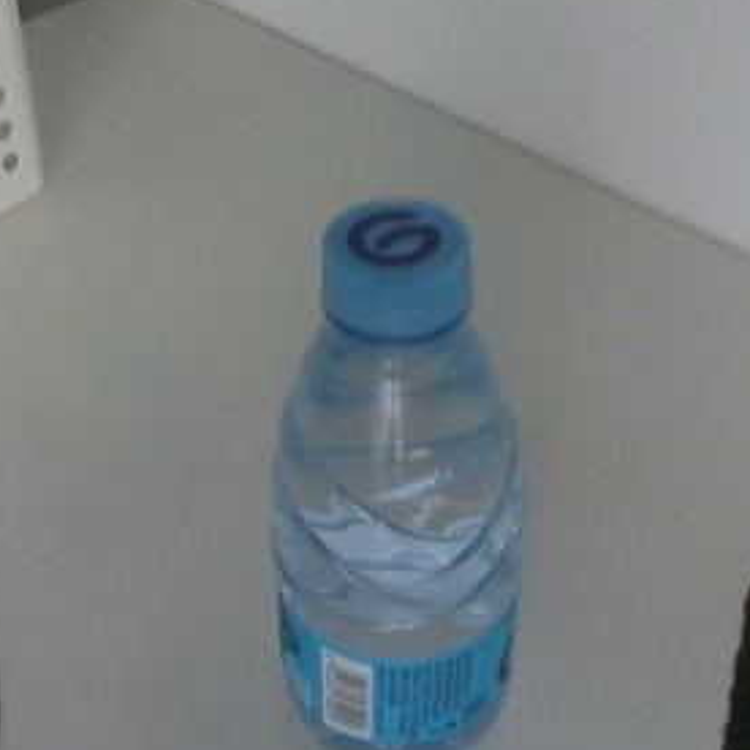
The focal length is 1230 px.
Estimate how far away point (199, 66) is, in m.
0.653
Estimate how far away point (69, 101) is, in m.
0.628
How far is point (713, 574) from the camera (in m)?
0.384
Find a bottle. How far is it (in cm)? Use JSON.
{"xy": [398, 460], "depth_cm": 26.7}
